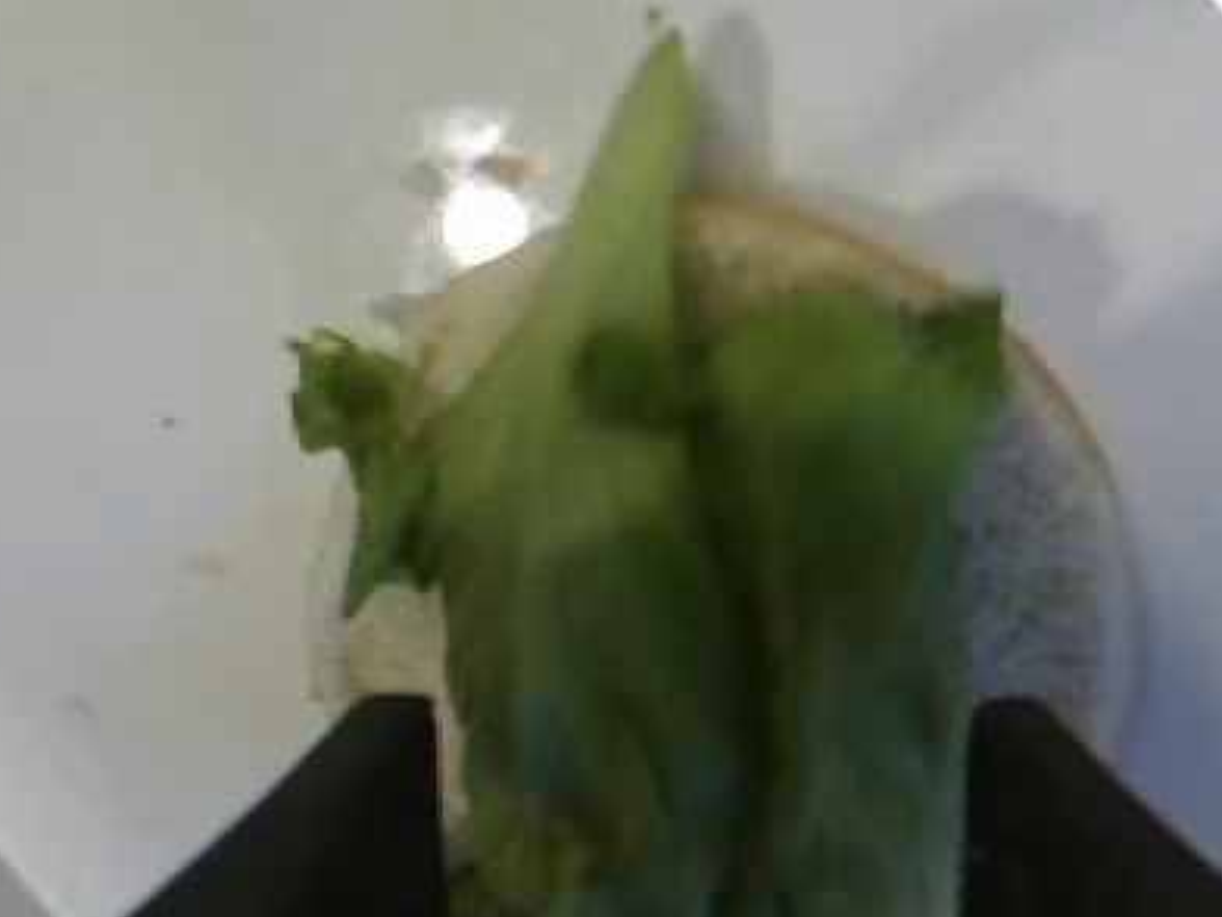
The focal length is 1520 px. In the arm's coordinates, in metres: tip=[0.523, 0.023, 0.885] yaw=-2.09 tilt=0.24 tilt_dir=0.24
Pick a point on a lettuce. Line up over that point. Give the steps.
Lettuce: at (699, 634)
Where the gripper would land: (723, 763)
Gap right in the picture ~ -0.003 m
Gap up in the picture ~ 0.010 m
Picture right, in the arm's axes = (cos(yaw), sin(yaw)) = (cos(-2.09), sin(-2.09)) = (-0.496, -0.868)
Picture up, in the arm's axes = (-sin(yaw), cos(yaw)) = (0.868, -0.496)
Move = gap right * picture right + gap up * picture up = -0.003 * (-0.496, -0.868) + 0.010 * (0.868, -0.496) = (0.010, -0.002) m
Goal = tip + move = (0.523, 0.023) + (0.010, -0.002) = (0.533, 0.021) m
Distance to move = sqrt(0.010**2 + (-0.002)**2) = 0.010 m
Lined up before the move (within 0.02 m)? 0.010 < 0.02, so yes
